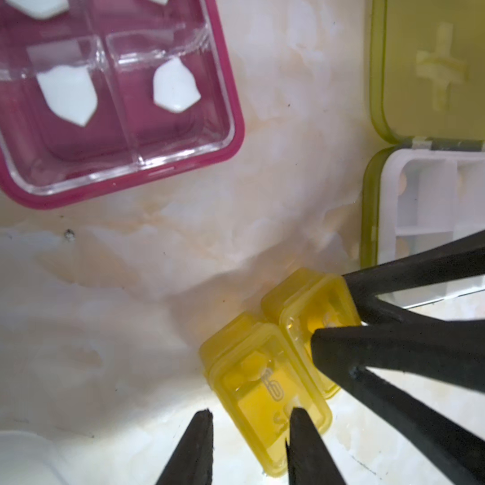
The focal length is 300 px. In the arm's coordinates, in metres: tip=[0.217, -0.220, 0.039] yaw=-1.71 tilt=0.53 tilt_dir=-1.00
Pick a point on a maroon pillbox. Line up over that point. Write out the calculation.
Maroon pillbox: at (92, 93)
Where the gripper would land: (242, 427)
Offset right in the image ≈ -0.038 m
Offset up in the image ≈ 0.095 m
Image right, in the arm's axes = (cos(yaw), sin(yaw)) = (cos(-1.71), sin(-1.71)) = (-0.139, -0.990)
Image up, in the arm's axes = (-sin(yaw), cos(yaw)) = (0.990, -0.139)
Move = offset right * image right + offset up * image up = -0.038 * (-0.139, -0.990) + 0.095 * (0.990, -0.139) = (0.099, 0.024) m
New position = tip + move = (0.217, -0.220) + (0.099, 0.024) = (0.316, -0.196) m
Distance to move = sqrt(0.099^2 + 0.024^2) = 0.102 m
Lined up already (within 0.02 m)? 0.102 >= 0.02, so no
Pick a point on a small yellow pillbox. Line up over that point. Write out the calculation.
Small yellow pillbox: at (256, 373)
Where the gripper would land: (242, 427)
Offset right in the image ≈ 0.006 m
Offset up in the image ≈ 0.015 m
Image right, in the arm's axes = (cos(yaw), sin(yaw)) = (cos(-1.71), sin(-1.71)) = (-0.139, -0.990)
Image up, in the arm's axes = (-sin(yaw), cos(yaw)) = (0.990, -0.139)
Move = offset right * image right + offset up * image up = 0.006 * (-0.139, -0.990) + 0.015 * (0.990, -0.139) = (0.014, -0.008) m
New position = tip + move = (0.217, -0.220) + (0.014, -0.008) = (0.231, -0.228) m
Distance to move = sqrt(0.014^2 + (-0.008)^2) = 0.016 m
Lined up already (within 0.02 m)? 0.016 < 0.02, so yes
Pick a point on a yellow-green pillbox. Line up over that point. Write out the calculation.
Yellow-green pillbox: at (443, 219)
Where the gripper would land: (242, 427)
Offset right in the image ≈ 0.107 m
Offset up in the image ≈ 0.061 m
Image right, in the arm's axes = (cos(yaw), sin(yaw)) = (cos(-1.71), sin(-1.71)) = (-0.139, -0.990)
Image up, in the arm's axes = (-sin(yaw), cos(yaw)) = (0.990, -0.139)
Move = offset right * image right + offset up * image up = 0.107 * (-0.139, -0.990) + 0.061 * (0.990, -0.139) = (0.046, -0.114) m
New position = tip + move = (0.217, -0.220) + (0.046, -0.114) = (0.263, -0.334) m
Distance to move = sqrt(0.046^2 + (-0.114)^2) = 0.123 m
Lined up already (within 0.02 m)? 0.123 >= 0.02, so no
